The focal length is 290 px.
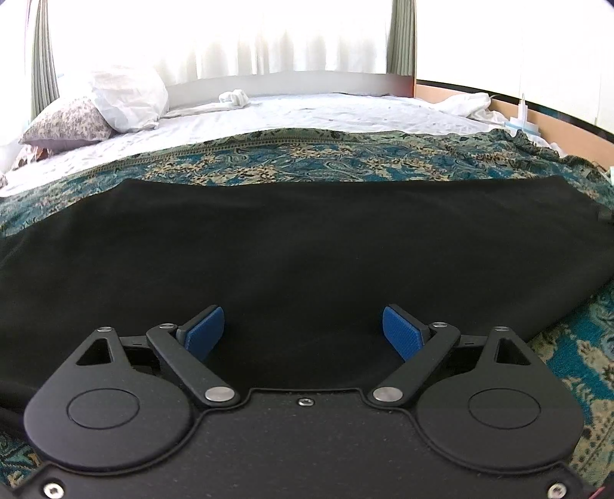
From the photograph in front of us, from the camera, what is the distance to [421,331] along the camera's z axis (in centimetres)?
10.2

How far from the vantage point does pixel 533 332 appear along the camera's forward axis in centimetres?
12.9

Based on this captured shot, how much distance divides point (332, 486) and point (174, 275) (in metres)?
0.171

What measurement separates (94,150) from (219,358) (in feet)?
2.663

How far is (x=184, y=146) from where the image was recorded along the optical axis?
45.1cm

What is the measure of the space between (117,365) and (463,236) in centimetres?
24.4

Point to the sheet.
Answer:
(307, 111)

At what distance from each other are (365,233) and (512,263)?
0.127 meters

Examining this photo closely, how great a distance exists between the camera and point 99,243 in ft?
0.658

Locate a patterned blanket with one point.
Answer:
[268, 157]

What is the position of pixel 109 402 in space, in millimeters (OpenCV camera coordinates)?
(-46, 37, 48)

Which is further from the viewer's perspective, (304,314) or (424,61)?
(424,61)

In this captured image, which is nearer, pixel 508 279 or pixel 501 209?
pixel 508 279

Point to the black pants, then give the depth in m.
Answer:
(291, 245), 0.204 m

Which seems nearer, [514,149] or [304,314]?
[304,314]

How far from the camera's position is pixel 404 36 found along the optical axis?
1.329 metres

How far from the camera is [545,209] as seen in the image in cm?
26.3

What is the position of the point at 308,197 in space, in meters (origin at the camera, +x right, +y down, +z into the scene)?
(0.003, -0.041, 0.259)

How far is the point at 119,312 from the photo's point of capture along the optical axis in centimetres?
14.7

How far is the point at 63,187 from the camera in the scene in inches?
14.64
